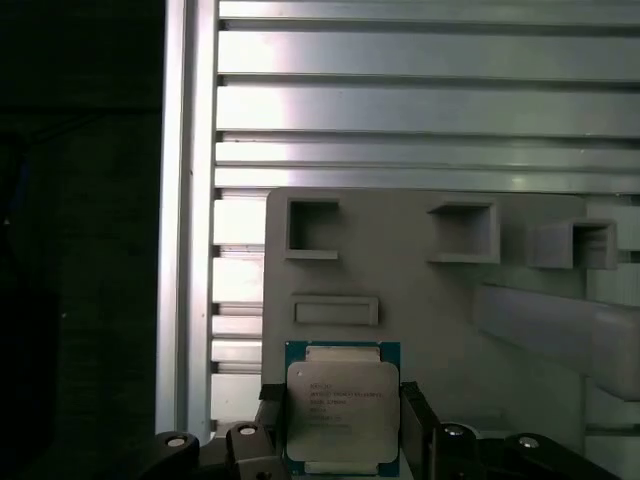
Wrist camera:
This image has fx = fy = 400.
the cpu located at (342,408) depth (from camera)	15 centimetres
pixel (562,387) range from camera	27 centimetres
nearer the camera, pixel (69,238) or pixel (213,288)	Pixel (213,288)
